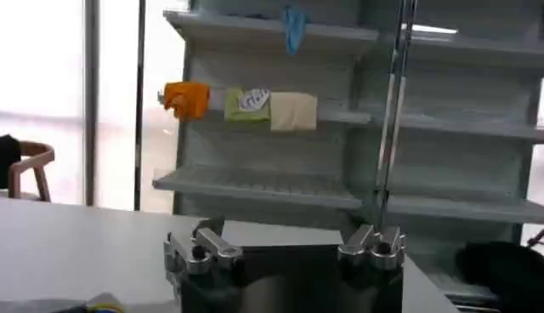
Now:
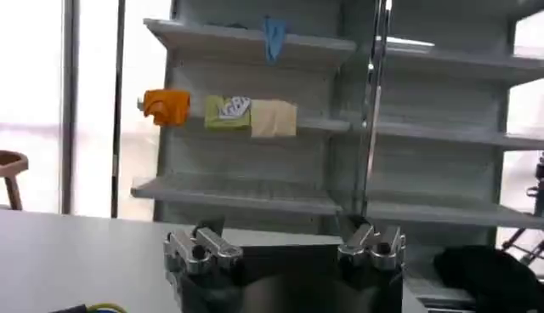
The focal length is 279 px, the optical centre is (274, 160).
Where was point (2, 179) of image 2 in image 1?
[31, 169]
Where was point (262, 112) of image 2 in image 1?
[281, 105]
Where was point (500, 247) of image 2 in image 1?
[525, 243]
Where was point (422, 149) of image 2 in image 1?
[445, 142]
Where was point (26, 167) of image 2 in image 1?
[53, 159]
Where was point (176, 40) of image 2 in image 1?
[195, 32]
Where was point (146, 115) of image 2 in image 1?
[167, 108]
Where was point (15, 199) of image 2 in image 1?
[44, 189]
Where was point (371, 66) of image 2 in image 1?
[395, 57]
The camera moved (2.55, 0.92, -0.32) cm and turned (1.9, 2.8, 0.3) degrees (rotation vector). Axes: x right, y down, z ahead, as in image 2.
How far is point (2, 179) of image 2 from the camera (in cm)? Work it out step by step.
Same point in image 1: (31, 169)
Lens distortion: small
Corrected for the turn = (31, 169) rotated by (-1.9, -2.8, -0.3) degrees = (6, 180)
Shift in x = 6 - 2 = 4 px, too small to triangulate
Depth by eye: about 172.1 cm
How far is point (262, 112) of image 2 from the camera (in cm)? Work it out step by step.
Same point in image 1: (281, 105)
Lens distortion: small
Corrected for the turn = (281, 105) rotated by (-1.9, -2.8, -0.3) degrees = (267, 115)
Shift in x = 267 - 262 = 5 px, too small to triangulate
Depth by eye: about 114.7 cm
